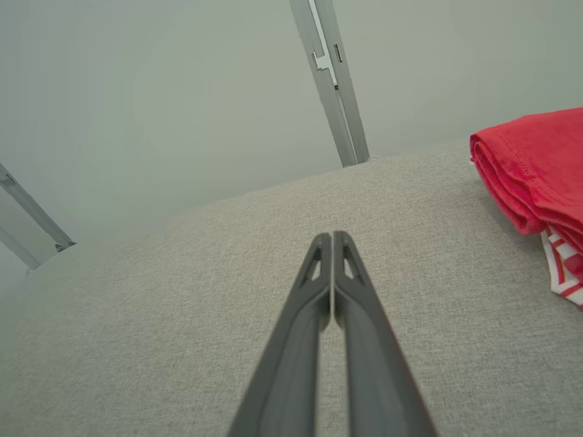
Let me know the depth of the surface at (426, 349). In centimetres, please. 17.6 cm.
As seen in the photo, which lies farther from the camera: the surface at (438, 121) or the surface at (309, 203)? The surface at (438, 121).
Need to know the nearer one: the surface at (238, 215) or the surface at (501, 267). The surface at (501, 267).
Judging by depth only, is the surface at (545, 316) nearer to the viewer than the surface at (5, 19)? True or false? True.
how far between the surface at (545, 316) and the surface at (5, 19)
In centimetres, please. 108.2 cm.
The surface at (426, 349) to the surface at (238, 215), how far (centimetres)? 30.4 cm.
